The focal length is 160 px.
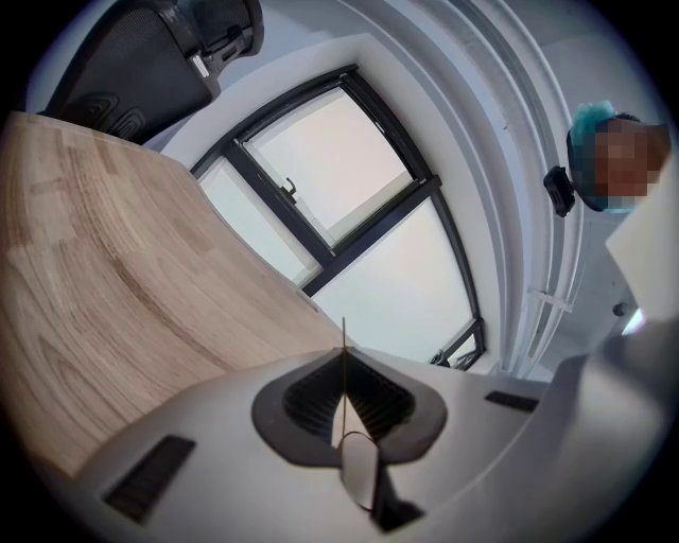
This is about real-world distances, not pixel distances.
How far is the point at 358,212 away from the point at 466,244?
891 millimetres

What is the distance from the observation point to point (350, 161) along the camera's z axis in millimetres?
799

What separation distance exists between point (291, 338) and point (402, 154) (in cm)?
105.8

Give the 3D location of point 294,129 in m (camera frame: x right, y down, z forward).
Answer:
(-0.246, -0.750, 0.680)

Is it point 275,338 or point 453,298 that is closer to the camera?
point 275,338

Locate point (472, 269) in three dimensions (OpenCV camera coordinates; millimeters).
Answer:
(1139, 3, 1153)

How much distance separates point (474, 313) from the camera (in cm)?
142.6

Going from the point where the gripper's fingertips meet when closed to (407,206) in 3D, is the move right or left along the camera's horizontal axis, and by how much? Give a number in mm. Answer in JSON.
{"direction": "right", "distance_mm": 384}

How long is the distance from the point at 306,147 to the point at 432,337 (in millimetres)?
1848

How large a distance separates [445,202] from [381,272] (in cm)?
66.9

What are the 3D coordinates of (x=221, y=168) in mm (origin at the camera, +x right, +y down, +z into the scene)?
(-617, -527, 634)

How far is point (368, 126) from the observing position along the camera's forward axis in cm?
75.0

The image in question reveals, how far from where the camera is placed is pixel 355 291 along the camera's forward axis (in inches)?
41.04

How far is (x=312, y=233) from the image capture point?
82.8 centimetres

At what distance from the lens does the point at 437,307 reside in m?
1.280

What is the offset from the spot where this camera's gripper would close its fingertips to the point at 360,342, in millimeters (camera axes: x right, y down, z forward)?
(146, 513, 1071)

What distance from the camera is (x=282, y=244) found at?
83.7 centimetres

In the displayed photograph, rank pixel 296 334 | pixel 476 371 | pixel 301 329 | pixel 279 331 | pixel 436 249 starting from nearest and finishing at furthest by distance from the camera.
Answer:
pixel 279 331, pixel 296 334, pixel 301 329, pixel 436 249, pixel 476 371

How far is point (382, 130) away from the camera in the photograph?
2.369 feet

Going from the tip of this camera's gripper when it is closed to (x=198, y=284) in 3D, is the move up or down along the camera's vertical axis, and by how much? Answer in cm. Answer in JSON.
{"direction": "up", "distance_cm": 3.1}

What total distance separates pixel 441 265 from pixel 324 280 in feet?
3.117

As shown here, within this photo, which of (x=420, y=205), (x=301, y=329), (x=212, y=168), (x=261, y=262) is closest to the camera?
(x=301, y=329)

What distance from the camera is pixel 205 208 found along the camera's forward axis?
0.351 m

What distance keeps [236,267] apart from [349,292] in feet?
2.581

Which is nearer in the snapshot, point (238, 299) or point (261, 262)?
point (238, 299)

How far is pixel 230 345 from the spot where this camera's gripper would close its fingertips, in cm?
17.5

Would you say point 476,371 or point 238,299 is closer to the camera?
point 238,299
